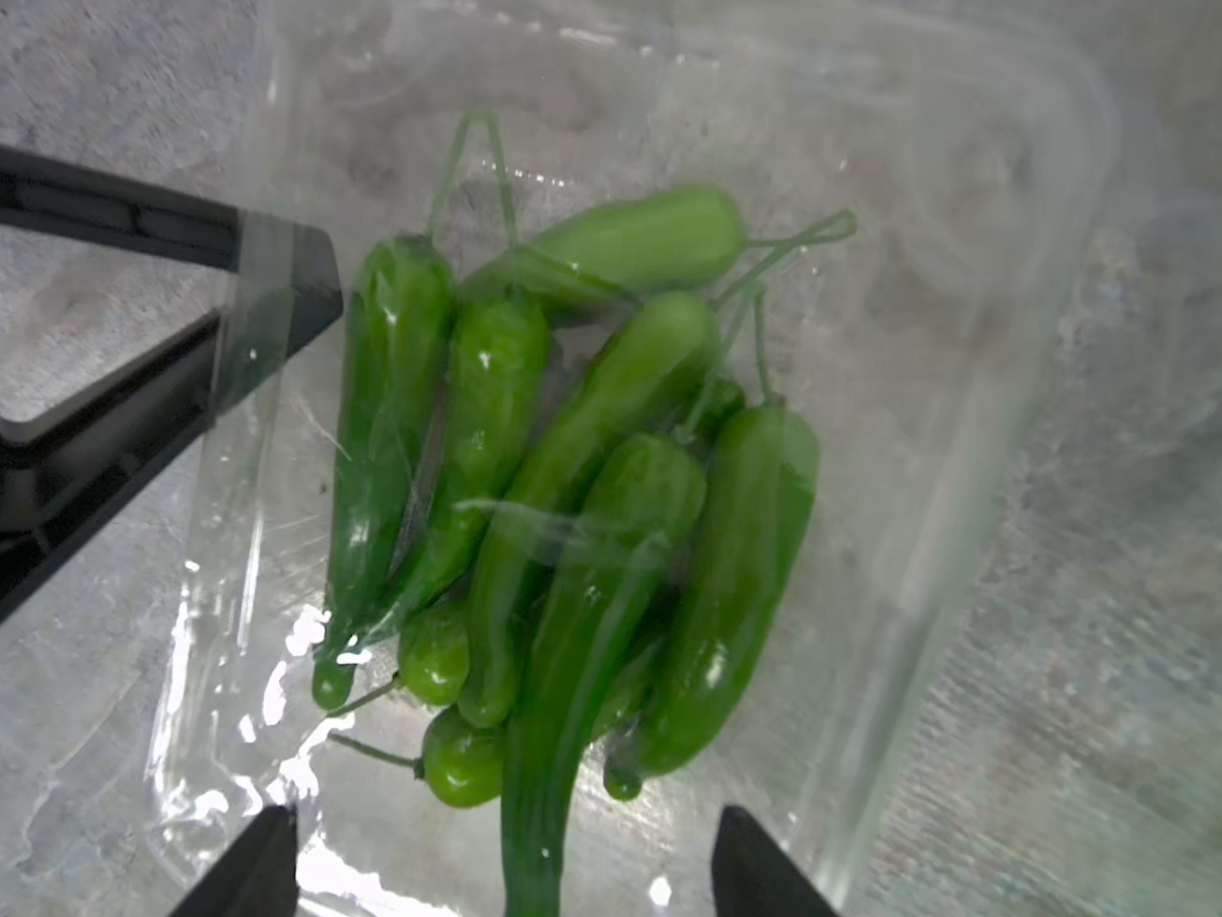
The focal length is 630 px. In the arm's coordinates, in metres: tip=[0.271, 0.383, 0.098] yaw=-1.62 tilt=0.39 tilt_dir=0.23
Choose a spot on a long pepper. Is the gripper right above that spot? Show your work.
Long pepper: at (560, 695)
Where the gripper would land: (544, 728)
Offset right in the image ≈ 0.004 m
Offset up in the image ≈ 0.007 m
Image right, in the arm's axes = (cos(yaw), sin(yaw)) = (cos(-1.62), sin(-1.62)) = (-0.049, -0.999)
Image up, in the arm's axes = (-sin(yaw), cos(yaw)) = (0.999, -0.049)
Move = offset right × image right + offset up × image up = 0.004 × (-0.049, -0.999) + 0.007 × (0.999, -0.049) = (0.007, -0.004) m
Goal = tip + move = (0.271, 0.383) + (0.007, -0.004) = (0.278, 0.379) m
Distance to move = √(0.007² + (-0.004)²) = 0.008 m
Lined up (within 0.02 m)? 0.008 < 0.02, so yes
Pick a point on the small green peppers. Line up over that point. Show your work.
Small green peppers: at (530, 463)
Where the gripper would land: (544, 728)
Offset right in the image ≈ -0.005 m
Offset up in the image ≈ 0.051 m
Image right, in the arm's axes = (cos(yaw), sin(yaw)) = (cos(-1.62), sin(-1.62)) = (-0.049, -0.999)
Image up, in the arm's axes = (-sin(yaw), cos(yaw)) = (0.999, -0.049)
Move = offset right × image right + offset up × image up = -0.005 × (-0.049, -0.999) + 0.051 × (0.999, -0.049) = (0.051, 0.002) m
Goal = tip + move = (0.271, 0.383) + (0.051, 0.002) = (0.322, 0.385) m
Distance to move = √(0.051² + 0.002²) = 0.051 m
Lined up before the move (within 0.02 m)? 0.051 ≥ 0.02, so no
